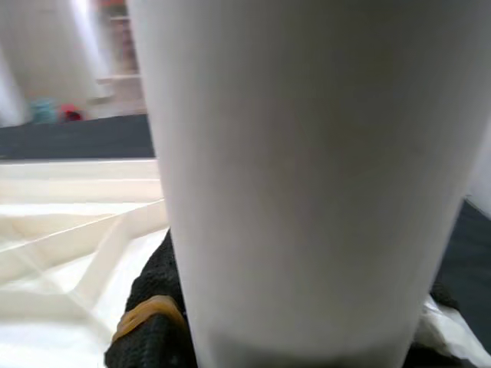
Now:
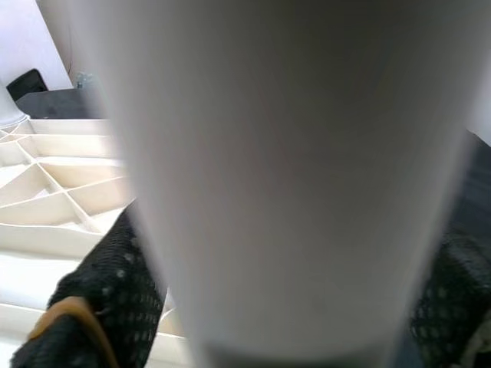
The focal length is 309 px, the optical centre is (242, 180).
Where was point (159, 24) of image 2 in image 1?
out of view
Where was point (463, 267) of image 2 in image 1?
on the gripper
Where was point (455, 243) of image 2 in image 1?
on the gripper
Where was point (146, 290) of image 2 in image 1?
on the gripper
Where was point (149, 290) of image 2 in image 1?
on the gripper
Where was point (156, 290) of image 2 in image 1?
on the gripper
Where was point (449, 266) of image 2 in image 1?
on the gripper
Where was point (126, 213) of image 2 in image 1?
on the gripper
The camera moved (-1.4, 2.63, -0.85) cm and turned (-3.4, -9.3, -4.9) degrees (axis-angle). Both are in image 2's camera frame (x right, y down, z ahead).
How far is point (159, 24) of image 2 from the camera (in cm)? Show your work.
Match in image 1: out of view, so can't triangulate
Depth ~ 4.3 cm
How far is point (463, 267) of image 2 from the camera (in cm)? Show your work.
Match in image 1: it moves with the camera, so can't triangulate
Depth ~ 6.0 cm
